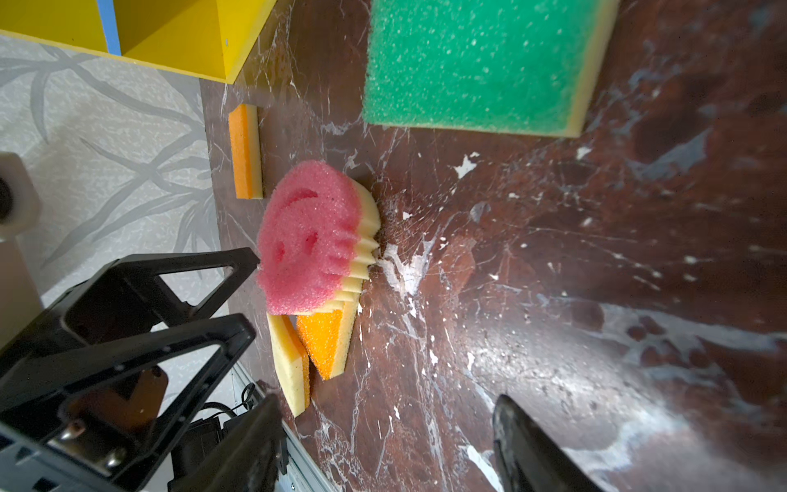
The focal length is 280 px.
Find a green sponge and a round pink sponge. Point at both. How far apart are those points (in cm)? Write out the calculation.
Green sponge: pixel (487, 65), depth ≈ 11.0 cm
Round pink sponge: pixel (307, 240), depth ≈ 18.6 cm
Difference across the image ≈ 11.2 cm
Depth difference = 18.6 - 11.0 = 7.6 cm
Straight-line distance = √(difference across the image² + depth difference²) = √(11.2² + 7.6²) = 13.5 cm
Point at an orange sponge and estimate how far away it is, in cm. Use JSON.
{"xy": [244, 134], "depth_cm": 37.0}
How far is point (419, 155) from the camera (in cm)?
16.9
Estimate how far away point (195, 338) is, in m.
0.125
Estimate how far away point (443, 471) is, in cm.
18.3
